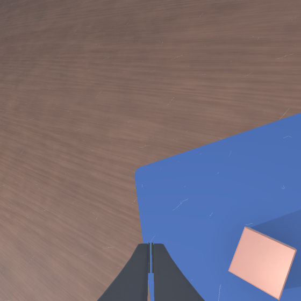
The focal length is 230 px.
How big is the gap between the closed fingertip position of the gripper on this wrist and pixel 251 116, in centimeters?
27.8

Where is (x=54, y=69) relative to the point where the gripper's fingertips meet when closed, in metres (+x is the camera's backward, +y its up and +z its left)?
(-0.494, 0.248, 0.245)

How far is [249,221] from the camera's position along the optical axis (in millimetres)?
285

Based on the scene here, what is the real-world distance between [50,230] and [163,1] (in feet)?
1.653

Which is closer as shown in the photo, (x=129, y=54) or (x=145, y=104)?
(x=145, y=104)

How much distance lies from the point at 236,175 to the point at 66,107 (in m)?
0.395

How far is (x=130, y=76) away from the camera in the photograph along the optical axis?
46.0 centimetres

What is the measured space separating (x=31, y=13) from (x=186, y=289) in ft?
3.061

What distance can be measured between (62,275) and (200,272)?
0.238m

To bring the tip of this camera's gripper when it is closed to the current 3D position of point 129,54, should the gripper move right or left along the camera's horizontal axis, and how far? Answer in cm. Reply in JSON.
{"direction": "left", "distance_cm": 4.3}

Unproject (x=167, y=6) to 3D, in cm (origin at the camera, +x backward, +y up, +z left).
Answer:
(-47.1, 29.0, -3.5)

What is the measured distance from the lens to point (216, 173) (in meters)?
0.322

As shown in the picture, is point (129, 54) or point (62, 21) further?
point (62, 21)

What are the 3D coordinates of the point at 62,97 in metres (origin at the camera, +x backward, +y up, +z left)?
(-0.543, 0.122, 0.204)

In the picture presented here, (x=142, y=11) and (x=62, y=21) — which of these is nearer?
(x=142, y=11)

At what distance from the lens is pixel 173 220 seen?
330 mm

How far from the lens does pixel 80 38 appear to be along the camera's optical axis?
0.584 meters

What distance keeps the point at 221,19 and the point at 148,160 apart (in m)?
0.271

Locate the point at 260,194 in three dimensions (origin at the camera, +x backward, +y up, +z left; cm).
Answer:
(-28.9, -5.4, -13.5)

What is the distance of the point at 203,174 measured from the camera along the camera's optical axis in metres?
0.329

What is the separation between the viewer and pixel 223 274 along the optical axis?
281 mm

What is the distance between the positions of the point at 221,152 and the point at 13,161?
48.4 cm

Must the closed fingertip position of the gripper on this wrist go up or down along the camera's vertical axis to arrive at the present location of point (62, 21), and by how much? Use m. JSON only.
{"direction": "up", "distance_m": 0.403}

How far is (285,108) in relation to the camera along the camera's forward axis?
307mm

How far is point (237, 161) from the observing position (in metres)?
0.313

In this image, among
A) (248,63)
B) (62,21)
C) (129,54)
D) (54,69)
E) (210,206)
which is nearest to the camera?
(210,206)

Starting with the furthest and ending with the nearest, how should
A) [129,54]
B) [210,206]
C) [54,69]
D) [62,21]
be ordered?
[62,21] > [54,69] > [129,54] > [210,206]
